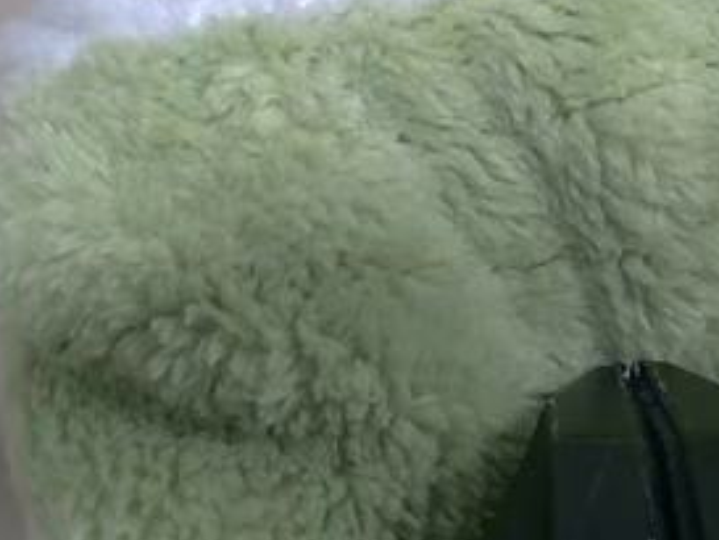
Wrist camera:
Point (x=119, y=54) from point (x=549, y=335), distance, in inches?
Estimated: 1.8 in.
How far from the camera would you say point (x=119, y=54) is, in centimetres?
The camera is 9.6 cm from point (x=119, y=54).
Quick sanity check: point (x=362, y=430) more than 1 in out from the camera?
Yep.
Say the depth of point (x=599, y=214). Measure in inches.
Estimated at 3.7 in.
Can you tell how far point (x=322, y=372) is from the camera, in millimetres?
Approximately 86 mm.
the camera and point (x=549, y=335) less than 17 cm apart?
Yep.
